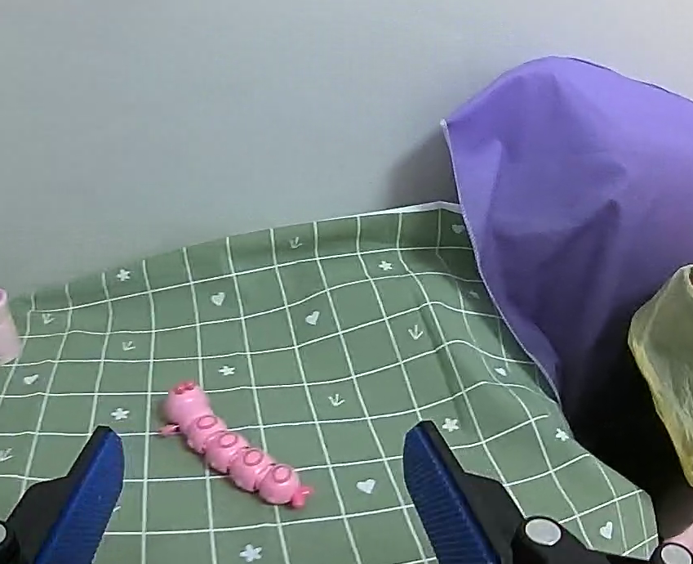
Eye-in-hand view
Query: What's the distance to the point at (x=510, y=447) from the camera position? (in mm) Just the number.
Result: 386
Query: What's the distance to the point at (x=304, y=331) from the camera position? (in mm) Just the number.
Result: 480
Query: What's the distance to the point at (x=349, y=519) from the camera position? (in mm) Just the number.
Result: 317
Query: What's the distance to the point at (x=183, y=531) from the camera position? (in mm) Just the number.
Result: 287
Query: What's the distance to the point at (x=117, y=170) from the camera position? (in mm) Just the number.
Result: 448
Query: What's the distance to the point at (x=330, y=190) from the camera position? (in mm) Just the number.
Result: 523
